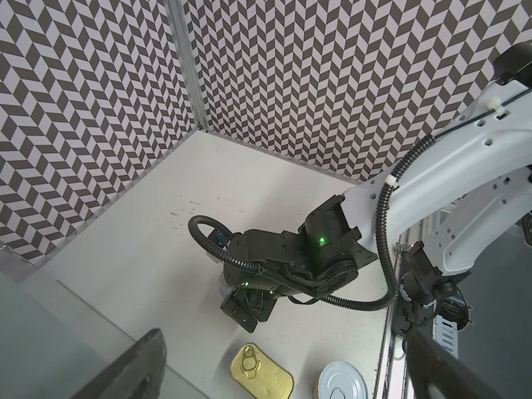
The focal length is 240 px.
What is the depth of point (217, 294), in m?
0.50
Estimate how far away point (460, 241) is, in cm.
32.7
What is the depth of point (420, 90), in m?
0.56
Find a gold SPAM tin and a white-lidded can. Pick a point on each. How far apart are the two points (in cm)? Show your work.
Gold SPAM tin: pixel (260, 373), depth ~ 37.5 cm
White-lidded can: pixel (342, 381), depth ~ 36.7 cm
Gap across the image ~ 12.5 cm
Depth gap = 37.5 - 36.7 = 0.8 cm
Distance = sqrt(gap across the image**2 + depth gap**2) = sqrt(12.5**2 + 0.8**2) = 12.5 cm
